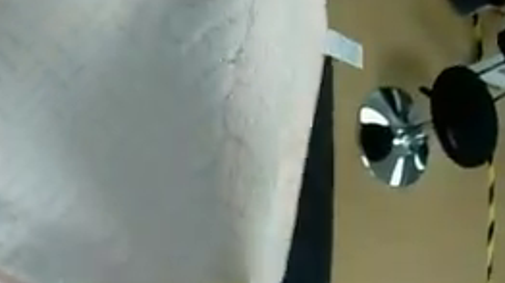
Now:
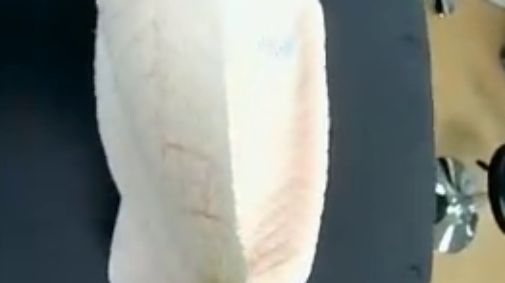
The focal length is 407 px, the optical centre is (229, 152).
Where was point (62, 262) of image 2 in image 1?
out of view
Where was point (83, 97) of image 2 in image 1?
out of view
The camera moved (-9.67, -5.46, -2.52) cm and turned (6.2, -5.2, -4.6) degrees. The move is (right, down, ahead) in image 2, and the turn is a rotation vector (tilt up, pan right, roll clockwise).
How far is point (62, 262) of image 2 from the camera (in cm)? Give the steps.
In image 1: out of view, so can't triangulate
Estimated depth: about 30.9 cm
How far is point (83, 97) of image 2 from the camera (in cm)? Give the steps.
In image 1: out of view, so can't triangulate
Estimated depth: about 34.4 cm
